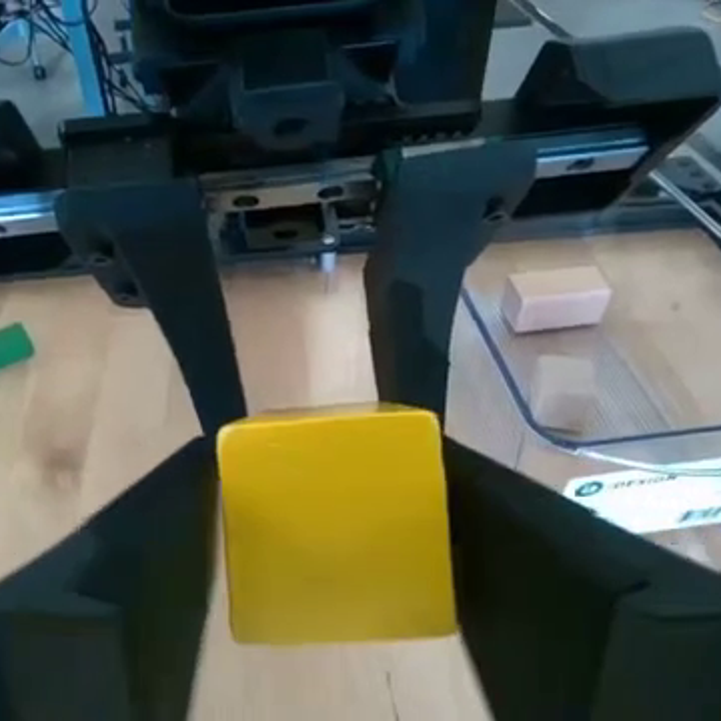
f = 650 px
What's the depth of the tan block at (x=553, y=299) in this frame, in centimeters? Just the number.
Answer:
42.3
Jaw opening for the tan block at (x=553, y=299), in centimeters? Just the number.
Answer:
3.8
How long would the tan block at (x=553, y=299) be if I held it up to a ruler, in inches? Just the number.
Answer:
2.7
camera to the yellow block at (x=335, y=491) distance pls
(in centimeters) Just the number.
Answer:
8.6
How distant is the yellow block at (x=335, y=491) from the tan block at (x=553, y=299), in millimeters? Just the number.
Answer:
386
